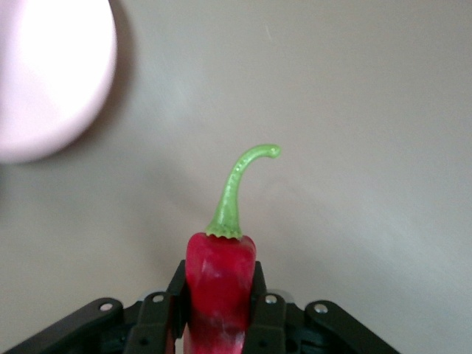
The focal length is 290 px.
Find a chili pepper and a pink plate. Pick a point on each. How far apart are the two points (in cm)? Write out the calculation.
Chili pepper: at (220, 261), depth ≈ 12.6 cm
Pink plate: at (57, 43), depth ≈ 25.1 cm
Difference in the image plane ≈ 21.8 cm
Depth difference = 25.1 − 12.6 = 12.5 cm
Straight-line distance = √(difference in the image plane² + depth difference²) = √(21.8² + 12.5²) = 25.1 cm
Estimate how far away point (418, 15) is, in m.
0.251
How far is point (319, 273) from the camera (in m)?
0.266
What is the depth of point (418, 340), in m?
0.268
